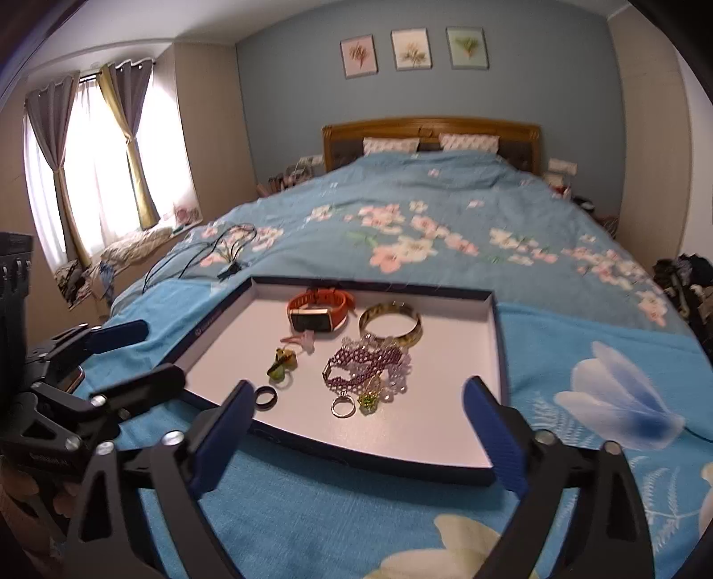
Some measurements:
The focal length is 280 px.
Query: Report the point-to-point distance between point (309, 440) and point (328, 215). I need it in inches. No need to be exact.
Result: 28
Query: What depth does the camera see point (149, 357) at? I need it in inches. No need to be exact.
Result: 10
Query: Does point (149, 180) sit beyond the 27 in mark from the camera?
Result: Yes
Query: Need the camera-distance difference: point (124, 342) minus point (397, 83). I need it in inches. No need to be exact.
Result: -58
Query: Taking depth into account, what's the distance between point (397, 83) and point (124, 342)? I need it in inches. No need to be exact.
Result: 95
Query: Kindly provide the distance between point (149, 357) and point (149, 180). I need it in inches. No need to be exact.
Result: 98
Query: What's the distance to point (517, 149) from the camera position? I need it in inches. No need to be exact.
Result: 59
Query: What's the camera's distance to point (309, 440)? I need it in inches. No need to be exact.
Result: 6
